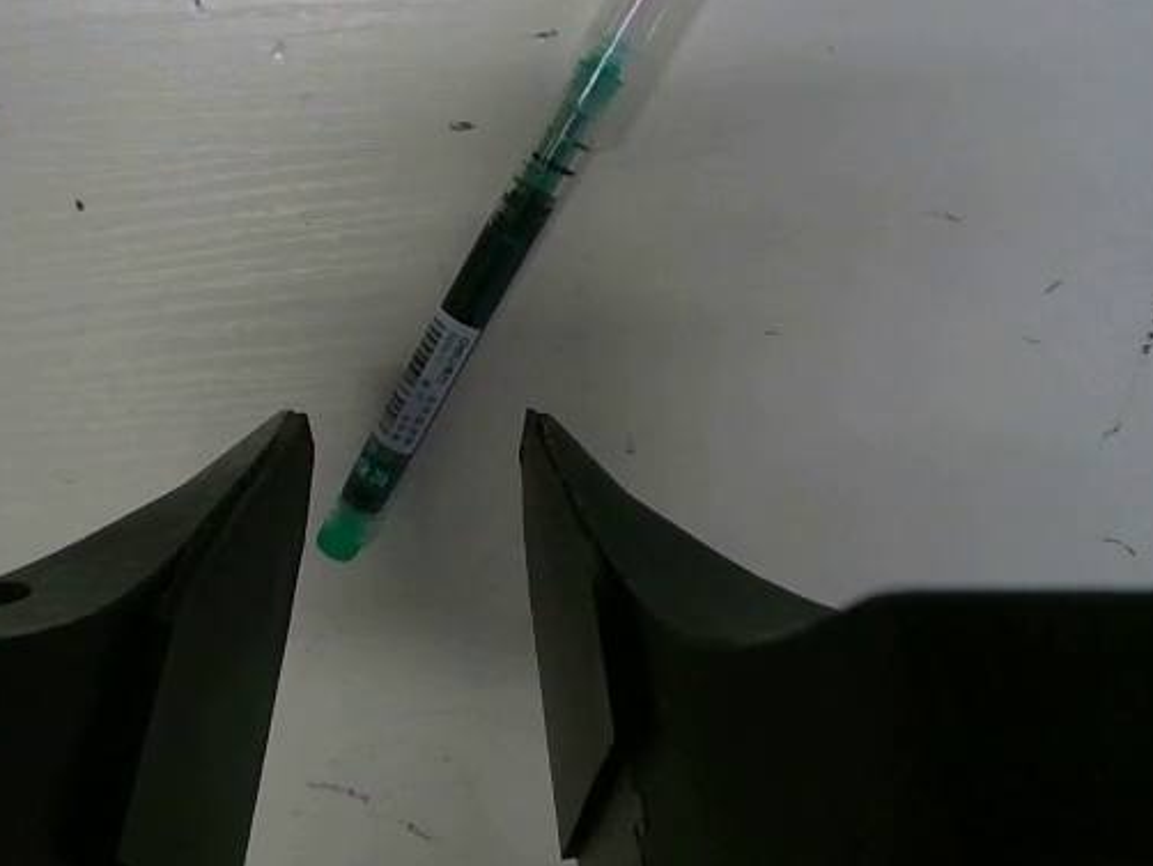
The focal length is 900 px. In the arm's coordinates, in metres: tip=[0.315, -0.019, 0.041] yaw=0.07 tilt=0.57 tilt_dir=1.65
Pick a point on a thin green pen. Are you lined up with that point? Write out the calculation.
Thin green pen: pixel (511, 263)
Spot straight below the gripper: (421, 376)
Gap right in the image ≈ 0.017 m
Gap up in the image ≈ 0.023 m
Image right, in the arm's axes = (cos(yaw), sin(yaw)) = (cos(0.07), sin(0.07)) = (0.998, 0.070)
Image up, in the arm's axes = (-sin(yaw), cos(yaw)) = (-0.070, 0.998)
Move = gap right × image right + gap up × image up = 0.017 × (0.998, 0.070) + 0.023 × (-0.070, 0.998) = (0.015, 0.024) m
Goal = tip + move = (0.315, -0.019) + (0.015, 0.024) = (0.330, 0.005) m
Distance to move = √(0.015² + 0.024²) = 0.028 m
Lined up (within 0.02 m)? 0.028 ≥ 0.02, so no
